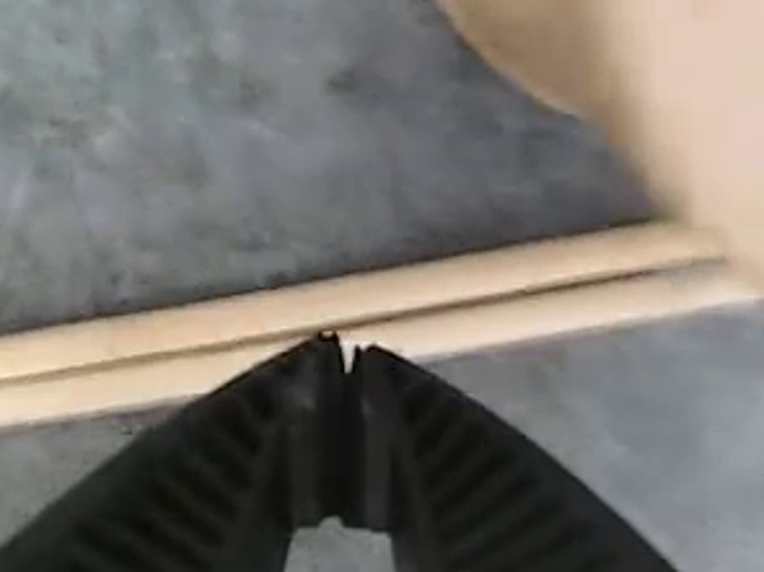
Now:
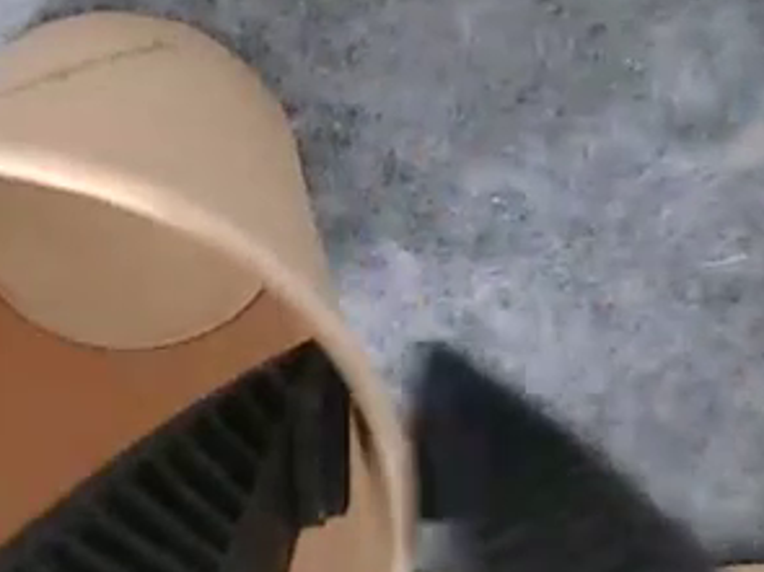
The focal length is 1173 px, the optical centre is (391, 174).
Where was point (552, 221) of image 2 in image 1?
out of view
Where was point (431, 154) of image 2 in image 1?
out of view
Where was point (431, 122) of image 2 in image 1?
out of view
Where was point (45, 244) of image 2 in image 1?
out of view
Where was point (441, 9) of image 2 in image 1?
out of view
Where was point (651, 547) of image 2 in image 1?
on the gripper
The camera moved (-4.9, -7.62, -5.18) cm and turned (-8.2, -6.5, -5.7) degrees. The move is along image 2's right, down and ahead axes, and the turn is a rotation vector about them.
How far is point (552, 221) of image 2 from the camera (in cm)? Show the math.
Match in image 1: out of view, so can't triangulate
Estimated depth: about 18.5 cm
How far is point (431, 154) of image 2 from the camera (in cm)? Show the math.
Match in image 1: out of view, so can't triangulate
Estimated depth: about 18.1 cm
